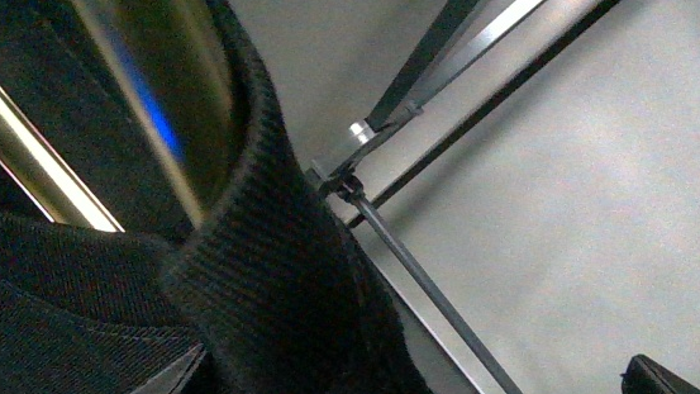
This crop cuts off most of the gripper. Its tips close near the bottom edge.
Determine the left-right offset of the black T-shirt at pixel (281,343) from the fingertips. For the black T-shirt at pixel (281,343): 2.1 centimeters left.
